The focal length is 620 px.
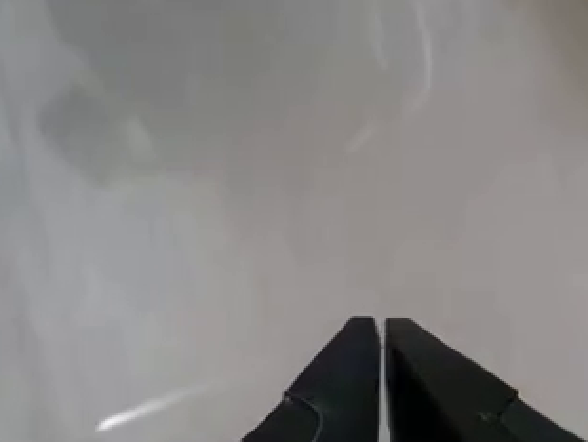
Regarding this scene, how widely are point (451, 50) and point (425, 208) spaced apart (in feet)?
0.254

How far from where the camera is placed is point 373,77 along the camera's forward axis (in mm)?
268

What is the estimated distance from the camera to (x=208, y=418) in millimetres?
217

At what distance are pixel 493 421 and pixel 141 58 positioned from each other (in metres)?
0.243

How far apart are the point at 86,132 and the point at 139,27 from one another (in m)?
0.055

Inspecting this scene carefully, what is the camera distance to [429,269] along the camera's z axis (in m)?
0.236

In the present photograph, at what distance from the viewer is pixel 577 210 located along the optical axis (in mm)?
243

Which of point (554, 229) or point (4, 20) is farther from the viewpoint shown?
point (4, 20)

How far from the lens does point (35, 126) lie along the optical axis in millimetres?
261

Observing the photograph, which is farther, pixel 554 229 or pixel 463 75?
pixel 463 75

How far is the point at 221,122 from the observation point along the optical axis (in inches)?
10.25

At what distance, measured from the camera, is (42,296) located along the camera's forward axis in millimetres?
235

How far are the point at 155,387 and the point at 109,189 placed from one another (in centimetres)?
8.1

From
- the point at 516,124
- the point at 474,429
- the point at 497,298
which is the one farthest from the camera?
the point at 516,124

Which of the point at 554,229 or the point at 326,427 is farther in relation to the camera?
the point at 554,229

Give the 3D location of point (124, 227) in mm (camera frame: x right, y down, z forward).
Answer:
(-66, 3, 245)

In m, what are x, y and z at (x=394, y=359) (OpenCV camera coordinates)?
(0.014, 0.019, 0.086)

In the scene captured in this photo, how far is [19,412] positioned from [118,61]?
0.484 feet

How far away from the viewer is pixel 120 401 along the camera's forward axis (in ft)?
0.723

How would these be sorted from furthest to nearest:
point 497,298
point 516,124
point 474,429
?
point 516,124 > point 497,298 > point 474,429

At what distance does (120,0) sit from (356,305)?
6.85 inches

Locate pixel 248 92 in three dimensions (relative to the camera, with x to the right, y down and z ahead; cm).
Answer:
(-1.9, -5.4, 26.6)

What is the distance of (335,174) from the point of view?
0.251 metres
